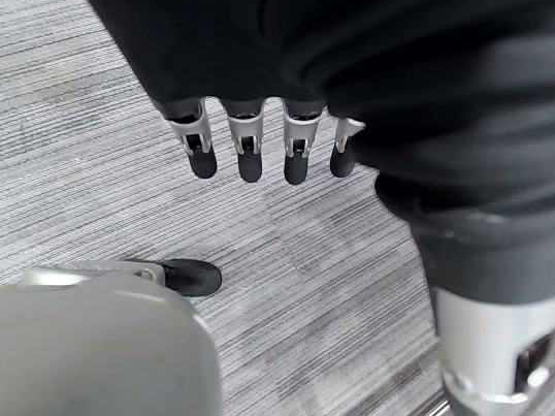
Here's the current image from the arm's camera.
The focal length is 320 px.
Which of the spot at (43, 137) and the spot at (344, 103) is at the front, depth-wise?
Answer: The spot at (344, 103)
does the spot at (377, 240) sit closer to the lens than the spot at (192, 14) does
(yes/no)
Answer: No
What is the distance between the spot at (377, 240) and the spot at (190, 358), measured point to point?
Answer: Approx. 60.9 cm
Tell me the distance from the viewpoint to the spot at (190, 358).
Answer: Approx. 17.4 cm
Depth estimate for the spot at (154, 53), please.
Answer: Approx. 8.3 cm
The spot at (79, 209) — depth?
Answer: Approx. 56.5 cm
